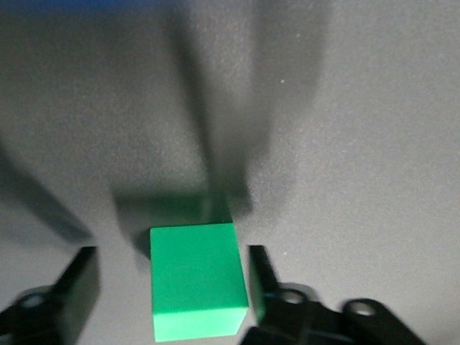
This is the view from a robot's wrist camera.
the green cube width, estimated ... 3.5 cm.
the green cube distance to camera ... 13.3 cm.
